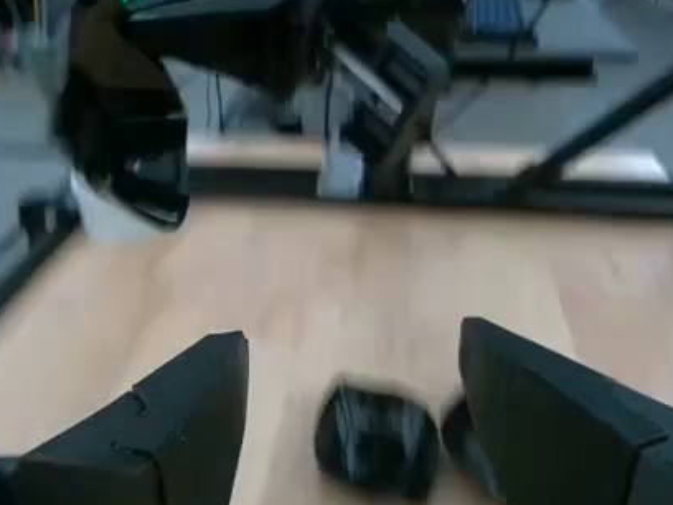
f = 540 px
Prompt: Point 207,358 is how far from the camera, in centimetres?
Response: 8.6 centimetres

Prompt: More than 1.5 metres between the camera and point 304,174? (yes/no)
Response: no

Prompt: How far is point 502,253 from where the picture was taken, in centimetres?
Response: 58.8 centimetres

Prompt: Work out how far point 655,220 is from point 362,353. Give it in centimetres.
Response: 40.2 centimetres

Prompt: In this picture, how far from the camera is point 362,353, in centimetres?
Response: 46.9 centimetres

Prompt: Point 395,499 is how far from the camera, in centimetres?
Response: 36.0 centimetres

